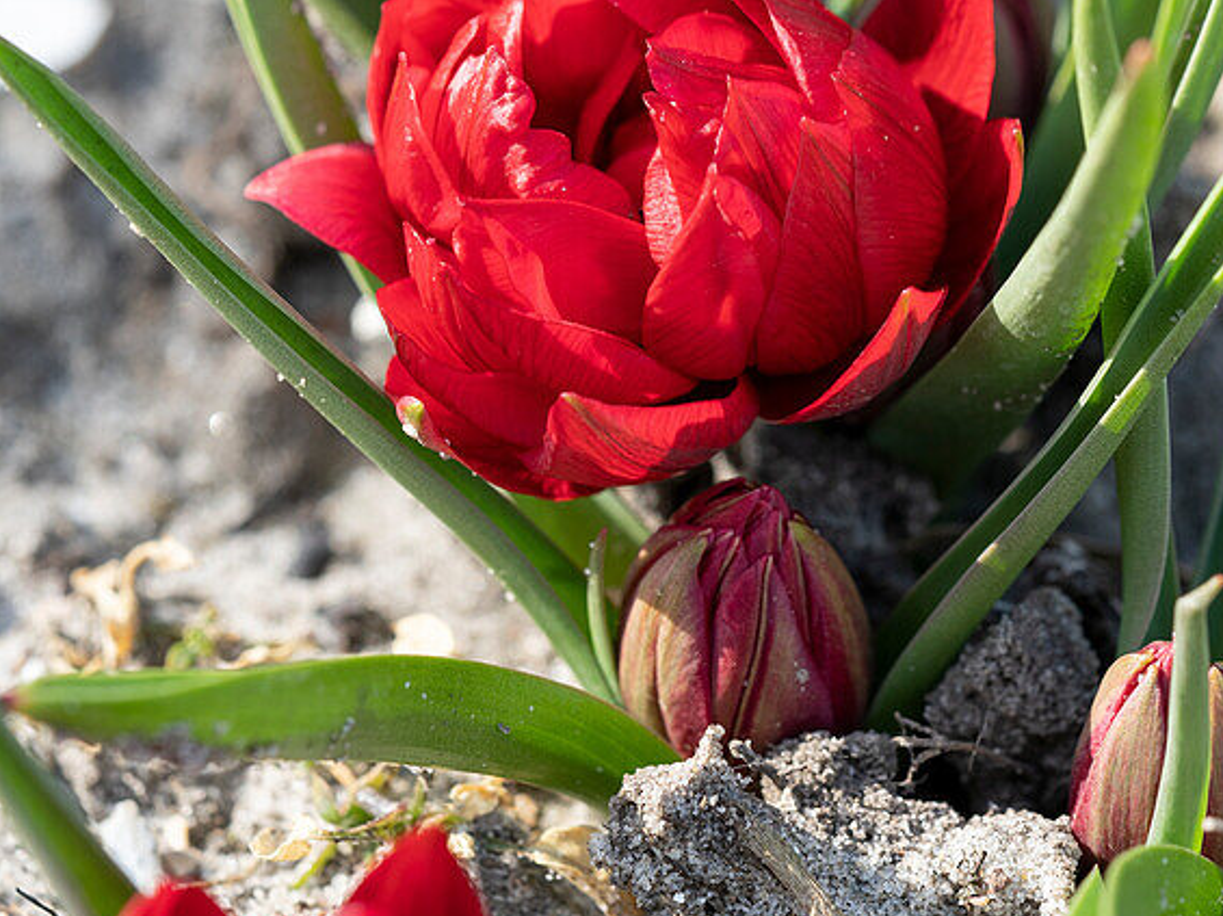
Q: Before I do anything, I need to know how wide the tulip bud at pixel 741,624 is.
A: 2.0 cm
Q: What's the depth of the white shell fragment at pixel 22,20 in this frame?
A. 35.4 cm B. 10.2 cm C. 19.0 cm
A: A. 35.4 cm
Q: Judging from the image, how far is the tulip bud at pixel 741,624 from the white shell fragment at pixel 22,20?
A. 6.6 cm B. 59.2 cm C. 13.8 cm D. 28.5 cm
A: C. 13.8 cm
